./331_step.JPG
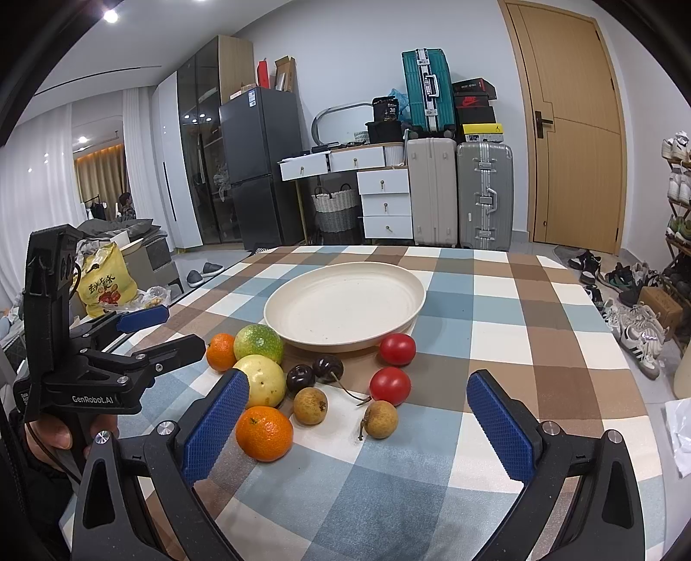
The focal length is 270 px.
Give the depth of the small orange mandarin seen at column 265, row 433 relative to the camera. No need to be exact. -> 17 cm
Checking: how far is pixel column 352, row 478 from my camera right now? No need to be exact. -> 16 cm
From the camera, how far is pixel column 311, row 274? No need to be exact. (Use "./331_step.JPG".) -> 44 cm
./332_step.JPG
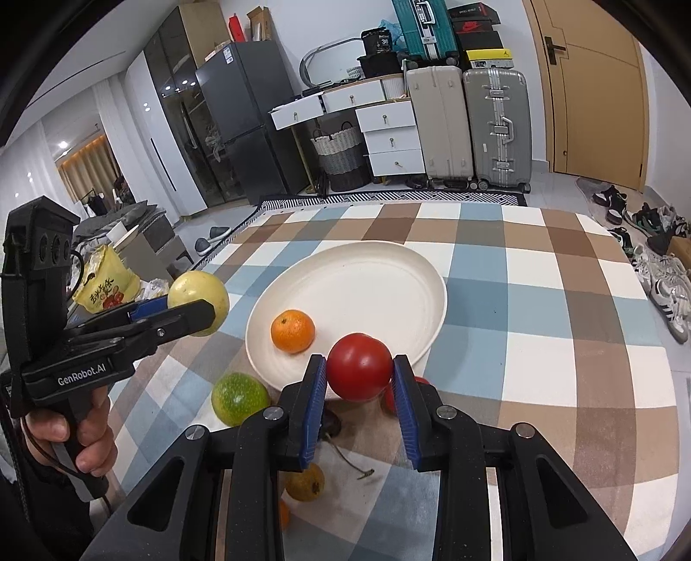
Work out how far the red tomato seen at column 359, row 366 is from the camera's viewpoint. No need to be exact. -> 12 cm
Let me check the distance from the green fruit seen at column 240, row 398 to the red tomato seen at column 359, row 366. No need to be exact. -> 14 cm
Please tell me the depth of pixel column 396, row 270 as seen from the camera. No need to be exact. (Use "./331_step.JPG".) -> 42 cm
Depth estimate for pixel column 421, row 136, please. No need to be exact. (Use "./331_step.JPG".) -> 158 cm
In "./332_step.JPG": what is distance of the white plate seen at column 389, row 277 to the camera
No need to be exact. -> 32 cm
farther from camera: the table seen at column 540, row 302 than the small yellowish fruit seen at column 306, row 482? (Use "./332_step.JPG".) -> Yes
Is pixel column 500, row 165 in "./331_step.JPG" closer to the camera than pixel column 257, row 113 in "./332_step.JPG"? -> Yes
